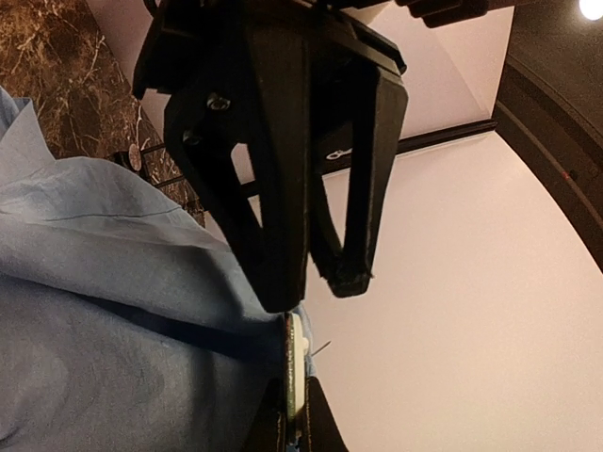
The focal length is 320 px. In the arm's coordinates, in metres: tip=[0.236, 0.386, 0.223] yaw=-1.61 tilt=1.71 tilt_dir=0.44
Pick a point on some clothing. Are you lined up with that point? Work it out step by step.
Clothing: at (120, 390)
Spot straight below the gripper: (59, 421)
Gap right in the picture ≈ -0.007 m (measured in the arm's xy plane; from this camera angle, the point appears right of the landing spot)
Gap up in the picture ≈ 0.012 m
Picture right, in the arm's axes = (cos(yaw), sin(yaw)) = (cos(-1.61), sin(-1.61)) = (-0.039, -0.999)
Picture up, in the arm's axes = (-sin(yaw), cos(yaw)) = (0.999, -0.039)
Move = gap right × picture right + gap up × picture up = -0.007 × (-0.039, -0.999) + 0.012 × (0.999, -0.039) = (0.012, 0.007) m
New position = tip + move = (0.236, 0.386) + (0.012, 0.007) = (0.248, 0.393) m
Length of the move = √(0.012² + 0.007²) = 0.014 m
Lined up (within 0.02 m)? 0.014 < 0.02, so yes
